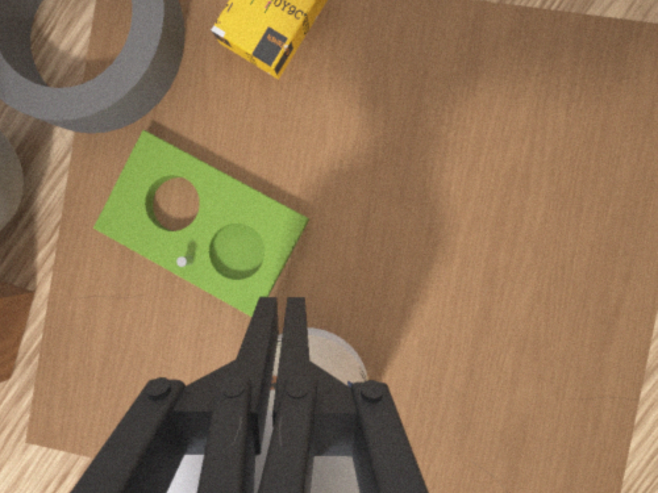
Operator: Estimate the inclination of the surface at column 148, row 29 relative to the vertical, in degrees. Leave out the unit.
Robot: 90
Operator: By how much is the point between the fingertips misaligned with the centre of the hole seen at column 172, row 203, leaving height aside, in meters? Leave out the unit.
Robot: 0.087
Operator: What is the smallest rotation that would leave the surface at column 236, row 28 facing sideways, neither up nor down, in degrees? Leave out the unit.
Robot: 90
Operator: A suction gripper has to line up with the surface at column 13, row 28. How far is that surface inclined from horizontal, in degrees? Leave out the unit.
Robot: 90
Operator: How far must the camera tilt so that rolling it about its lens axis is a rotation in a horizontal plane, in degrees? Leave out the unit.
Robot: 3
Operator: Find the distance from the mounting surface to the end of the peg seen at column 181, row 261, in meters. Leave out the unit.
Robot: 0.009
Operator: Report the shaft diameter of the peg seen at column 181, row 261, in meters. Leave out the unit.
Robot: 0.005
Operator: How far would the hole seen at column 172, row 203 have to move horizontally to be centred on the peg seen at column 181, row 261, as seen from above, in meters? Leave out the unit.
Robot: 0.033
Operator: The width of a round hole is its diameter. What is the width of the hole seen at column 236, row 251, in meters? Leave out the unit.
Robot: 0.031
